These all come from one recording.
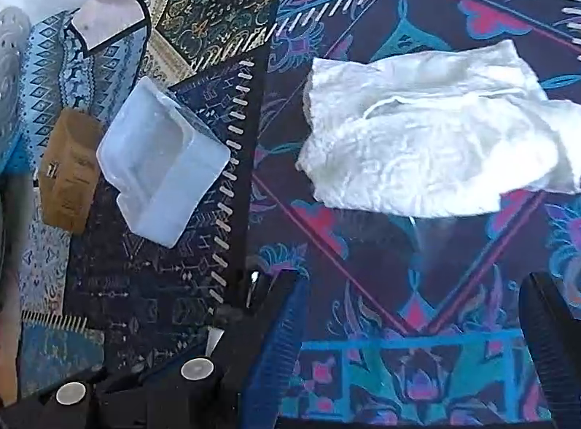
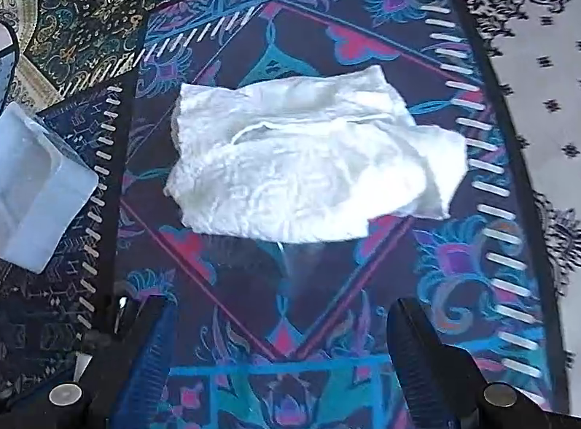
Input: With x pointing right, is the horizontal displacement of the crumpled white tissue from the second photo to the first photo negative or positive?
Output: positive
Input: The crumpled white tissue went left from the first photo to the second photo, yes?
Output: yes
